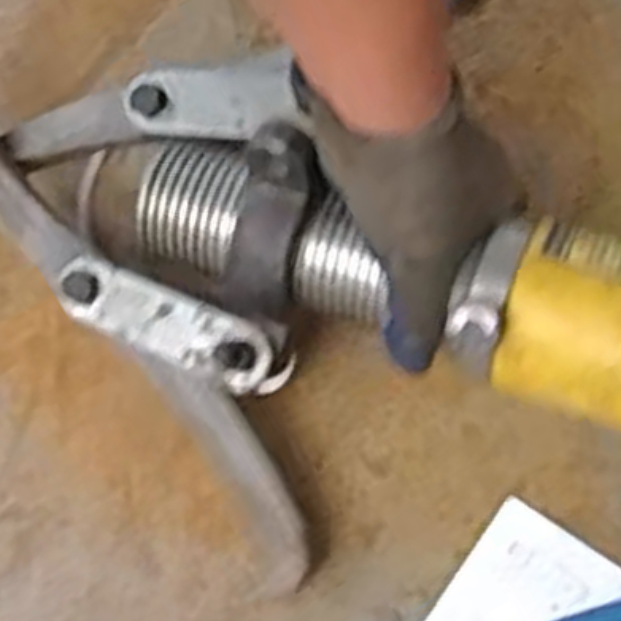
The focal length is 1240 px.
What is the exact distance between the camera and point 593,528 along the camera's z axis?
2.126 ft

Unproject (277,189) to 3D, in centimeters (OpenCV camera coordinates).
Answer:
(-1.6, -5.8, 59.7)

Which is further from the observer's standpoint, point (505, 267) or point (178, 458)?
point (178, 458)

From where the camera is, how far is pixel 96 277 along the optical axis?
2.169ft

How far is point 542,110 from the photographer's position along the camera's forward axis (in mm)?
719

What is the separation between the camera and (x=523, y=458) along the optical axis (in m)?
0.655

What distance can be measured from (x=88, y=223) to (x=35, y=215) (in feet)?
0.159

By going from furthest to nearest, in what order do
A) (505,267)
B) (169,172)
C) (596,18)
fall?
(596,18), (169,172), (505,267)

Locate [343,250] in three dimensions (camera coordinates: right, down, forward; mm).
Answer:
(16, -30, 611)

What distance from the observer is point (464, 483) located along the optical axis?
66.2cm

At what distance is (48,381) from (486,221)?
0.276 meters

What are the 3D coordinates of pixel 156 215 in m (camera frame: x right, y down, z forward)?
(-0.080, -0.050, 0.659)

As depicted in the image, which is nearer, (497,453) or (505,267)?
(505,267)

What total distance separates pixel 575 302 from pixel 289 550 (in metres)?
0.195

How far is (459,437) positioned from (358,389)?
0.061m

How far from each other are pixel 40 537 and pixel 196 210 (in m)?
0.201

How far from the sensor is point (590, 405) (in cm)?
56.5

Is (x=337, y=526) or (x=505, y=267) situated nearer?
(x=505, y=267)

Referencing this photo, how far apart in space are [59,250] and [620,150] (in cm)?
31.8

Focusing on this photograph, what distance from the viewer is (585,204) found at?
0.703 m

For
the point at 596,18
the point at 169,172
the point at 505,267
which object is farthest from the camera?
the point at 596,18

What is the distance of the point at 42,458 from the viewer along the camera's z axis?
703 millimetres

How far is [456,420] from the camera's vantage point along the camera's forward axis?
0.668 meters
